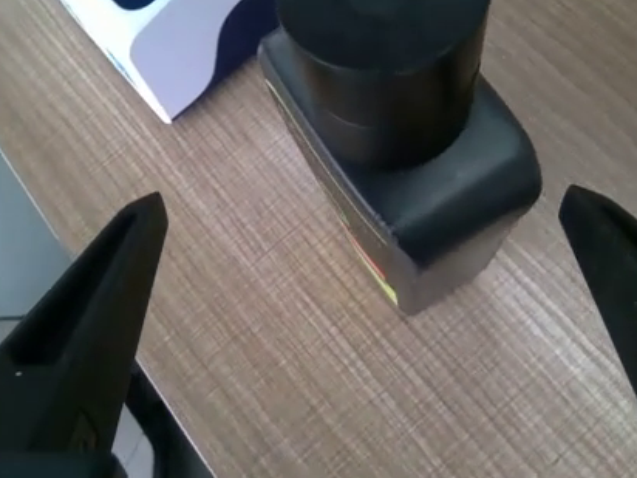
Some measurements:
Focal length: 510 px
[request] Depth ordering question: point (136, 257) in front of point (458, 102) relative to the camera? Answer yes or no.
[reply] no
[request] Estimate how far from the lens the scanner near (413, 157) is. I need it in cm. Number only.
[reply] 9
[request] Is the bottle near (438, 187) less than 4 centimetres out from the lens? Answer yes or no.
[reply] no
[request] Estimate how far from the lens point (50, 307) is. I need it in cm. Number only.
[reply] 9
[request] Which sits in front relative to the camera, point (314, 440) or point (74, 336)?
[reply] point (74, 336)
